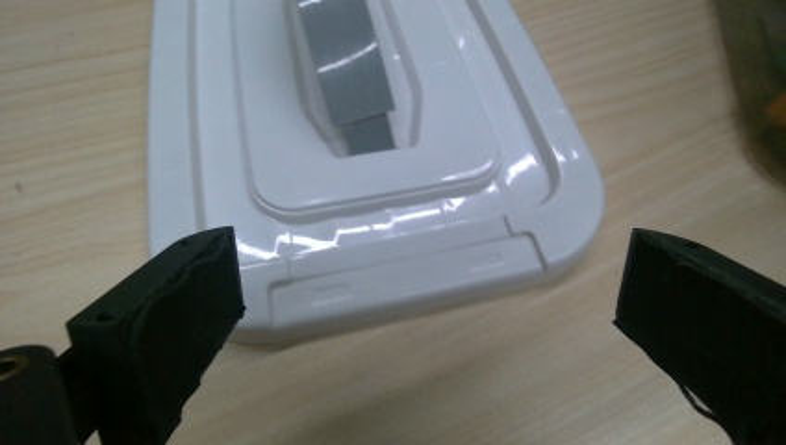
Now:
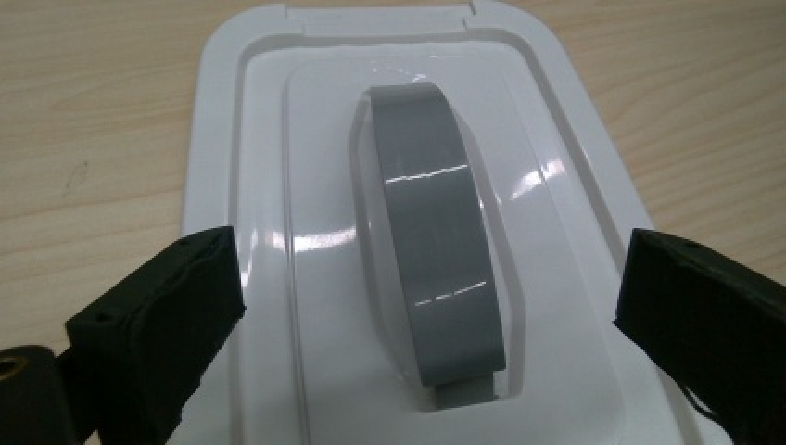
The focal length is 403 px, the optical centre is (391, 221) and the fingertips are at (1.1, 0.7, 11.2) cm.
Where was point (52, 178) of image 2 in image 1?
[44, 44]
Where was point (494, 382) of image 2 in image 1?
[394, 137]
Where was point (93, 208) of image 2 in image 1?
[79, 62]
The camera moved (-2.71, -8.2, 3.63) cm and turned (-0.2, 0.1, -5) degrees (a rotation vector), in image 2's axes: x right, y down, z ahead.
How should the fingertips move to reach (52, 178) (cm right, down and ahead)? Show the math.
In image 1: (44, 44)
Lens distortion: small
Without the rotation = (44, 44) rotated by (0.2, -0.1, 5) degrees = (59, 12)
Parallax in y = 12 - 178 = -166 px
Pixels from centre = 12 - 221 = -209 px
Depth = (focal length · move down - pixels from centre · move ahead) / parallax = (403 · (-8.2) - (-209) · 3.63) / (-166) = (-3304.6 - (-758.67)) / (-166) = -2545.93 / (-166) = 15.3 cm
Right of the camera = (x - centre x) · depth / focal length = (52 - 391) · 15.3 / 403 = -12.9 cm
Down from the camera = (y - centre y) · depth / focal length = (178 - 221) · 15.3 / 403 = -1.6 cm
From the fingertips = (right, down, depth) - fingertips = (-12.9, -1.6, 15.3) - (1.1, 0.7, 11.2) = (-14.0, -2.3, 4.1) cm
Between the fingers? no
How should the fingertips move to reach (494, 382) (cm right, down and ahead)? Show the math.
In image 1: (394, 137)
Lens distortion: small
Without the rotation = (394, 137) rotated by (0.2, -0.1, 5) degrees = (401, 136)
Parallax in y = 136 - 382 = -246 px
Pixels from centre = 136 - 221 = -85 px
Depth = (focal length · move down - pixels from centre · move ahead) / parallax = (403 · (-8.2) - (-85) · 3.63) / (-246) = (-3304.6 - (-308.55)) / (-246) = -2996.05 / (-246) = 12.2 cm
Right of the camera = (x - centre x) · depth / focal length = (494 - 391) · 12.2 / 403 = 3.1 cm
Down from the camera = (y - centre y) · depth / focal length = (382 - 221) · 12.2 / 403 = 4.9 cm
From the fingertips = (right, down, depth) - fingertips = (3.1, 4.9, 12.2) - (1.1, 0.7, 11.2) = (2.0, 4.2, 1.0) cm
Between the fingers? no
